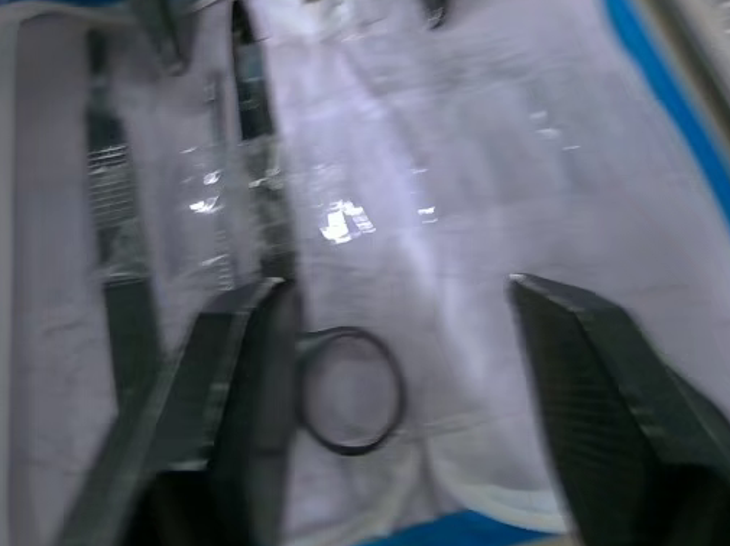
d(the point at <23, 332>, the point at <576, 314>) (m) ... 0.114
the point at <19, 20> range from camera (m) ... 0.152
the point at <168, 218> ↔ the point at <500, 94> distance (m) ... 0.097
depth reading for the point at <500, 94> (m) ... 0.160
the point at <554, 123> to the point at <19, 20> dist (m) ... 0.153
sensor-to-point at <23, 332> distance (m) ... 0.123
